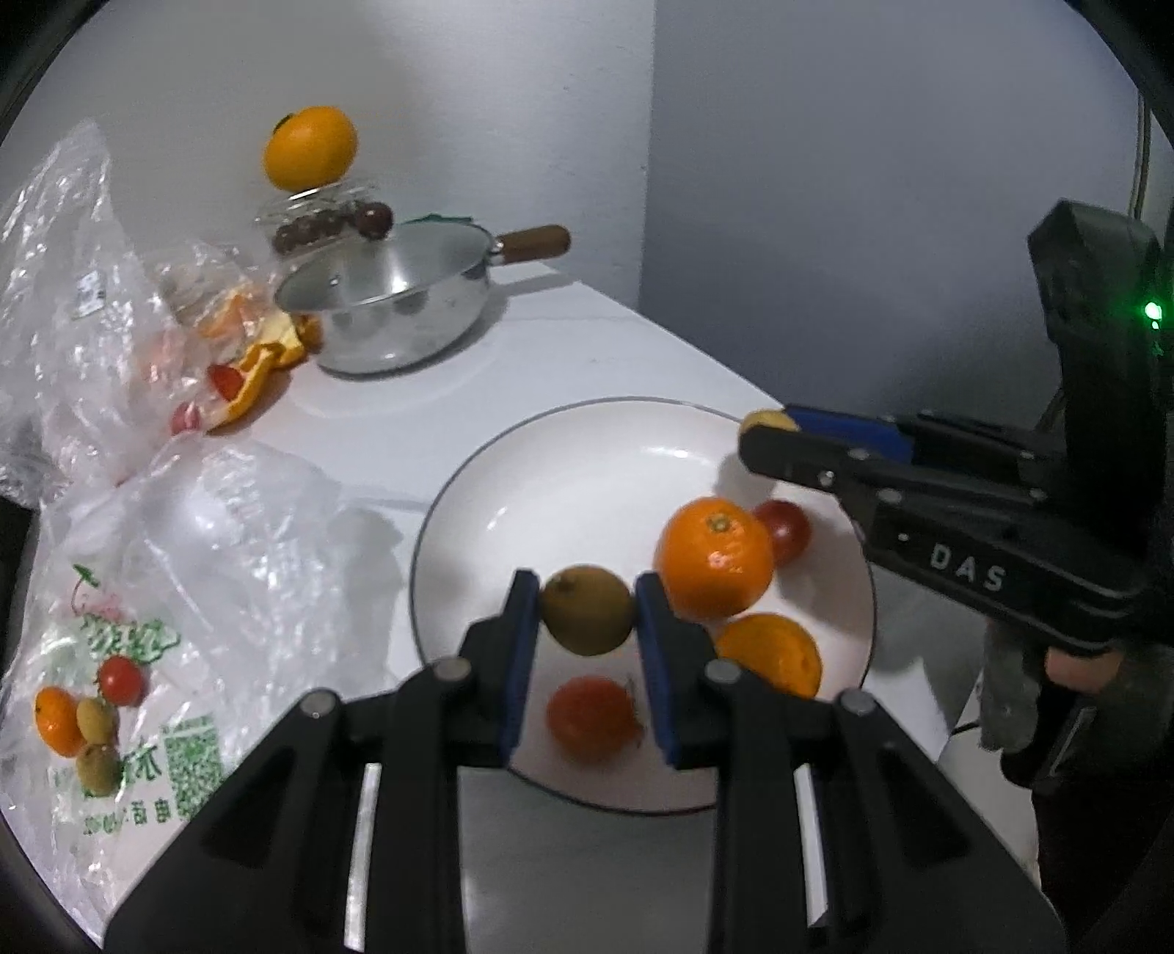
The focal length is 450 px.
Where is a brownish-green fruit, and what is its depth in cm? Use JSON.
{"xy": [587, 609], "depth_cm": 10.8}
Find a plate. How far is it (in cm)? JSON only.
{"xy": [587, 439], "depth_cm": 21.2}
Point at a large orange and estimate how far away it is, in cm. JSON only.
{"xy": [310, 146], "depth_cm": 26.4}
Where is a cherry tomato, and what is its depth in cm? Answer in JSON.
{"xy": [784, 529], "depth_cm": 16.5}
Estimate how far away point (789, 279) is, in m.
0.444
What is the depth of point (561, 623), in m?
0.110
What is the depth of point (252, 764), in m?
0.046
